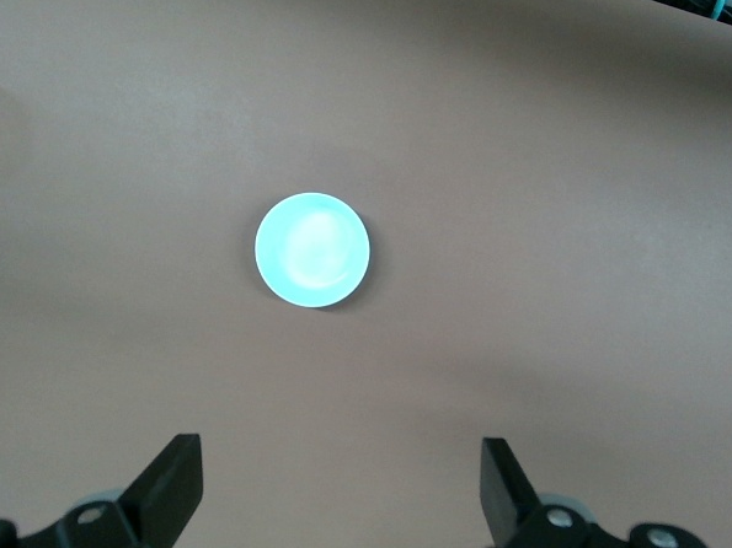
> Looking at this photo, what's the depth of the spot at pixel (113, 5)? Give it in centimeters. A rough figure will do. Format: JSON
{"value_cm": 53}
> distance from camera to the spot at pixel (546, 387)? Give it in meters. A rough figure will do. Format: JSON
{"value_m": 0.56}
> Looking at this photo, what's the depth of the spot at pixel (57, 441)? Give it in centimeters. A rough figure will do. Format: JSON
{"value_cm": 57}
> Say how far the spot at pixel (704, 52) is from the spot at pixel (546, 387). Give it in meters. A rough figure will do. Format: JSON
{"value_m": 0.42}
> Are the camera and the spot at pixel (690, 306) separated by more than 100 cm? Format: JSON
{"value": false}
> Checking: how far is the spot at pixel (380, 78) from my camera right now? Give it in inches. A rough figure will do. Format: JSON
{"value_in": 21}
